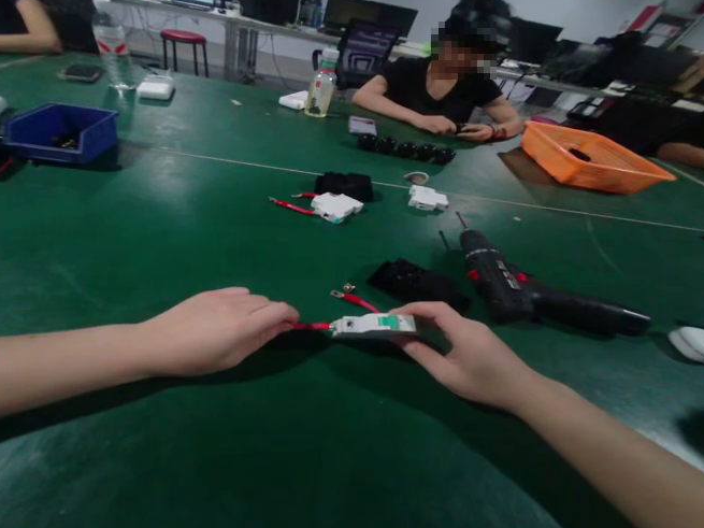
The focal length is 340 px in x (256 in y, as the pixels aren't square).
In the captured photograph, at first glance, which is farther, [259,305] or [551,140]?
[551,140]

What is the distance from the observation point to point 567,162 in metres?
0.844

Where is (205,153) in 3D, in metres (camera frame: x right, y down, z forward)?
(-0.281, -0.279, 0.583)

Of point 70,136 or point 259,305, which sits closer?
point 259,305

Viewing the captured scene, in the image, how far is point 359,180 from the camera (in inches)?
22.65

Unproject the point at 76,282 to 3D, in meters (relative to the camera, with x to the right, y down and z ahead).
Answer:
(-0.284, 0.027, 0.326)

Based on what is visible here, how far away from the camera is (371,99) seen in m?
0.974

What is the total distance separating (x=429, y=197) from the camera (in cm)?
61.4

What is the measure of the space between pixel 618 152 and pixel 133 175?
123.0 centimetres

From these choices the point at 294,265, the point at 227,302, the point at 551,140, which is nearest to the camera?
the point at 227,302

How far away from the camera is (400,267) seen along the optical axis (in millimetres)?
430

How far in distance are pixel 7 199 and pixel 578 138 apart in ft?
4.327

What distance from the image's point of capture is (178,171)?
51.9 cm

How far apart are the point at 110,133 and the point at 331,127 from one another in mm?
517

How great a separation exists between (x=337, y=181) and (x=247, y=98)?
583mm

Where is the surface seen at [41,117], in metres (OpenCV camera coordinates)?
(-0.505, -0.311, 0.454)

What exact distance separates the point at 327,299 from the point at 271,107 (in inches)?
30.74

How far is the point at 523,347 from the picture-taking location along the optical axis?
43.1 cm

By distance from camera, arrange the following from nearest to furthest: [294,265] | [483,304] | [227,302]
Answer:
[227,302] → [294,265] → [483,304]

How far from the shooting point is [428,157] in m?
0.774

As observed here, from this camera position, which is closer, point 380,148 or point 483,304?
point 483,304

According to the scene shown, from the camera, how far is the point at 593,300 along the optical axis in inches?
17.89

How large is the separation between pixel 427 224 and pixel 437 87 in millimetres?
897
